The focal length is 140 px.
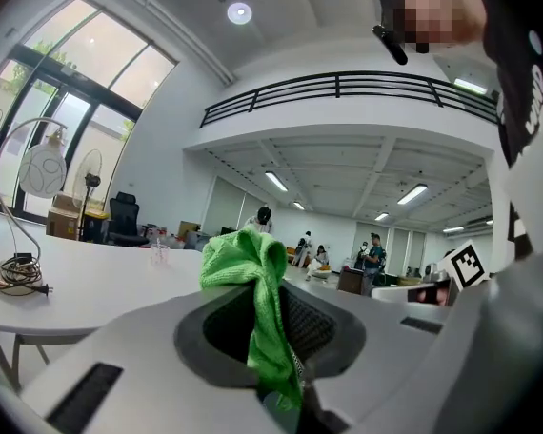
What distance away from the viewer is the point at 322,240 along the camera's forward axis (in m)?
5.27

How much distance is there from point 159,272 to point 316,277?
4.98 metres

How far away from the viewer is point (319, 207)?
5348 mm

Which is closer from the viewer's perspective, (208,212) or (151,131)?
(151,131)

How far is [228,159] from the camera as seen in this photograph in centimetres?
360.4

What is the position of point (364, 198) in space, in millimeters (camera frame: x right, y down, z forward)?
(2580, -496, 3636)

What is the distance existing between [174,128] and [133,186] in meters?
1.54

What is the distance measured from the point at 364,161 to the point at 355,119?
49.65 inches

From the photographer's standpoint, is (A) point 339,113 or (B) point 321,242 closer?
(A) point 339,113

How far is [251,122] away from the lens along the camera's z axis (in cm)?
196.4

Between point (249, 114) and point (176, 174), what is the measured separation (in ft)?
6.76

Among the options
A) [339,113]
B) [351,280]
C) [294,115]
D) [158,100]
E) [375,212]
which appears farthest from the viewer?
[375,212]

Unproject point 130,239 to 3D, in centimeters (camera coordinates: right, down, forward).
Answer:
(-190.5, 32.8, 146.1)

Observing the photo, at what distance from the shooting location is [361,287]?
3.33 metres

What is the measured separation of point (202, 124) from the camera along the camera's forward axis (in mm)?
2940

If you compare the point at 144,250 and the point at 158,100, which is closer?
the point at 144,250

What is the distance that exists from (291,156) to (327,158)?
2.405 ft

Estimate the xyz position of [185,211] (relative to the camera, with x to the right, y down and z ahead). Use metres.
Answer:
(-2.068, -0.115, 3.124)

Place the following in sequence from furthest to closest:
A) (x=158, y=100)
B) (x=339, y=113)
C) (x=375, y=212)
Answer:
(x=375, y=212) > (x=158, y=100) > (x=339, y=113)

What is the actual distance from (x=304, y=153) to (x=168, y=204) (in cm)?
306.7

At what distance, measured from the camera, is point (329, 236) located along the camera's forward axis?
523.5cm

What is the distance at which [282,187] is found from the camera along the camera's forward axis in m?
3.94

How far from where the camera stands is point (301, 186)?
4384mm
